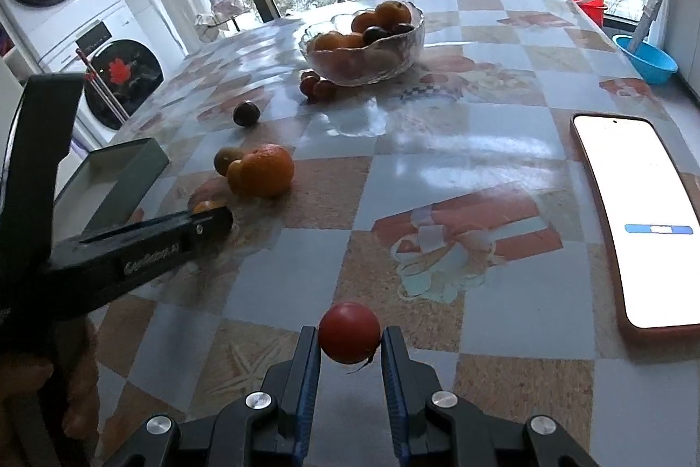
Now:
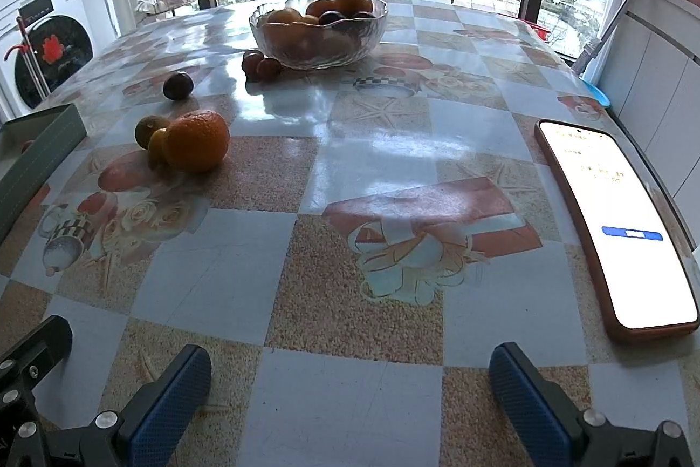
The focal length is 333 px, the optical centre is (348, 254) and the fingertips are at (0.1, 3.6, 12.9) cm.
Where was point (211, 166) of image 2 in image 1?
[281, 192]
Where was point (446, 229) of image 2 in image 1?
[473, 237]
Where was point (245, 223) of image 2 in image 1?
[310, 240]
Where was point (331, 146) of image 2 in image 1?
[380, 164]
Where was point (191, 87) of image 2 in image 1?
[258, 114]
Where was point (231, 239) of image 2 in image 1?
[299, 254]
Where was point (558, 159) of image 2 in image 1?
[588, 155]
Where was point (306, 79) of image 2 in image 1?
[359, 95]
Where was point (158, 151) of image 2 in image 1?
[235, 181]
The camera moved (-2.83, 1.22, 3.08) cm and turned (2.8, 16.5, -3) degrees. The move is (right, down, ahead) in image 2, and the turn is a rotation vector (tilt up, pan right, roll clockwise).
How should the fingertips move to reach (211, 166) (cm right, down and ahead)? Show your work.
Match in image 1: (281, 192)
Lens distortion: too large to triangulate
Estimated depth ≈ 16.7 cm
Right of the camera ≈ -7.5 cm
Down from the camera ≈ -4.8 cm
Offset = (right, down, depth) - fingertips = (-7.5, -4.8, 16.7) - (0.1, 3.6, 12.9) = (-7.6, -8.4, 3.8) cm
Between the fingers? no
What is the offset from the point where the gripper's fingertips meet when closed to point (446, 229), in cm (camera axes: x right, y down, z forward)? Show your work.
Match in image 1: (473, 237)
Lens distortion: small
Corrected for the turn = (473, 237) rotated by (-2.8, -16.5, 3) degrees = (372, 258)
Disparity in x = 372 - 446 = -74 px
Pixels from centre = 372 - 348 = 24 px
Depth = (focal length × move right - pixels from centre × move ahead) / disparity = (333 × (-2.83) - 24 × 3.08) / (-74) = (-942.39 - 73.92) / (-74) = -1016.31 / (-74) = 13.7 cm
Right of the camera ≈ 4.2 cm
Down from the camera ≈ -1.1 cm
Offset = (right, down, depth) - fingertips = (4.2, -1.1, 13.7) - (0.1, 3.6, 12.9) = (4.1, -4.7, 0.8) cm
Between the fingers? no
